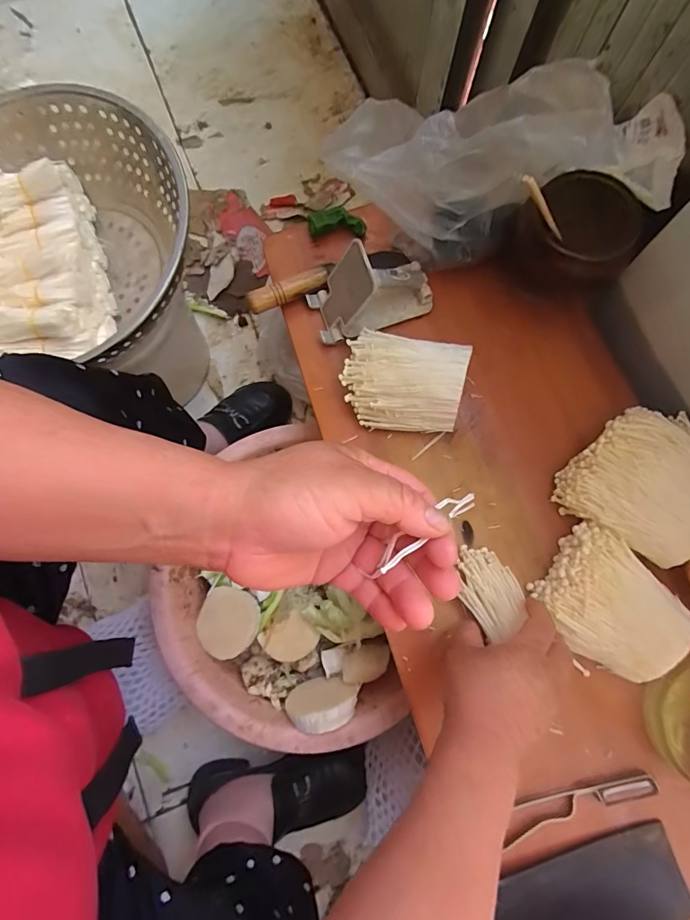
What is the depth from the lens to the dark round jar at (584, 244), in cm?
43.8
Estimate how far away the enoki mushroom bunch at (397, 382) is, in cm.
45.2
